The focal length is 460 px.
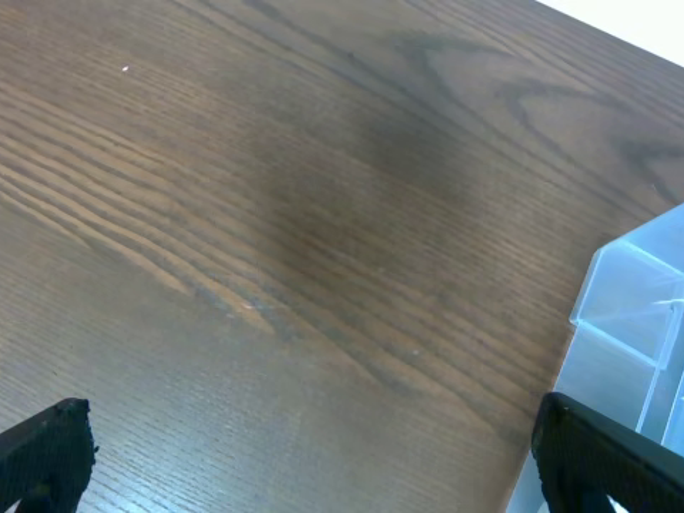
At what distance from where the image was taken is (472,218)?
34.7 cm

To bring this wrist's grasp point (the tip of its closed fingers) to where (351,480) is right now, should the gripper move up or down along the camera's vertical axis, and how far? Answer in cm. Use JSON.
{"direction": "down", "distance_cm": 10.6}

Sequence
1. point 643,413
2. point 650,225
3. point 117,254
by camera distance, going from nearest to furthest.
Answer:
point 117,254 < point 643,413 < point 650,225

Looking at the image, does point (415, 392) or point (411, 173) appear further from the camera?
point (411, 173)

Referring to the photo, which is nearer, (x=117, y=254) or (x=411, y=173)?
(x=117, y=254)

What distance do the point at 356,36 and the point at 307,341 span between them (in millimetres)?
242

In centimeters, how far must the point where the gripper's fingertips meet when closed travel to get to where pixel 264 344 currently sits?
20.9

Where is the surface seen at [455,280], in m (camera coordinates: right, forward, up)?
(0.079, 0.333, -0.016)

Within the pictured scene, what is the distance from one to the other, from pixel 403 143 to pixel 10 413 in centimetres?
31.8

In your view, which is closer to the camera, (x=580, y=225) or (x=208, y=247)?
(x=208, y=247)

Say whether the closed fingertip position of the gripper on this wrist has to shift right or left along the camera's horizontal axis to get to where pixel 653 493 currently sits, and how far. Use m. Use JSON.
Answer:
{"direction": "right", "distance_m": 0.052}

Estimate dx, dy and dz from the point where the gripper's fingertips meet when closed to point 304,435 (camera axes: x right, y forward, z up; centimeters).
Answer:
(-1.5, 19.5, -7.9)

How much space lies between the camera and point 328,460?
0.289 meters

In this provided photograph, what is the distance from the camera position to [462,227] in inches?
13.53

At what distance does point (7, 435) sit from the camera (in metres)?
0.071

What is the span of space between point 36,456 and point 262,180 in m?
0.268

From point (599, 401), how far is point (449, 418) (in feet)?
0.353

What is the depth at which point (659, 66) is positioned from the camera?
41.2cm

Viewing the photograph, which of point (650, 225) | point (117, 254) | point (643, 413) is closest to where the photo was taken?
point (117, 254)

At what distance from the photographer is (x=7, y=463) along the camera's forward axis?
0.066m

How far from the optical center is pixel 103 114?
12.46 inches

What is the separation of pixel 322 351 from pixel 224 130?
0.563ft

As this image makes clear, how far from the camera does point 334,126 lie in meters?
0.346

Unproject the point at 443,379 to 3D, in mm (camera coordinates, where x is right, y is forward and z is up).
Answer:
(67, 314, -82)

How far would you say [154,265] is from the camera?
29.8cm

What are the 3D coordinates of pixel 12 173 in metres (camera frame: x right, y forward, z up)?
(-0.224, 0.295, 0.057)
